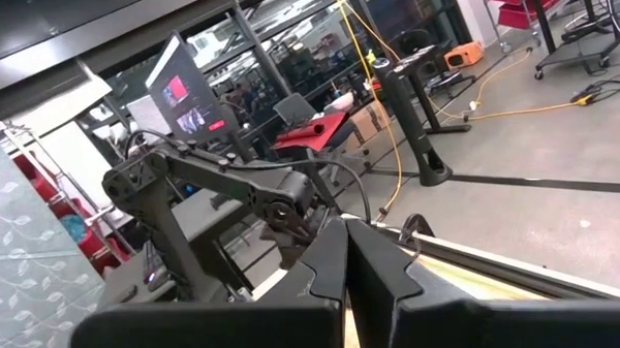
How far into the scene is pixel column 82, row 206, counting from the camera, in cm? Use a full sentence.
The depth of pixel column 82, row 206 is 205 cm.

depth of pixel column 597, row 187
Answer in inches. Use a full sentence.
The range from the camera to pixel column 597, row 187 is 63 in.

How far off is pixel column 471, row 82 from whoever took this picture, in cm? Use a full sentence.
The distance from the camera to pixel column 471, row 82 is 395 cm.

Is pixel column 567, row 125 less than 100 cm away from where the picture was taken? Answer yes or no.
no

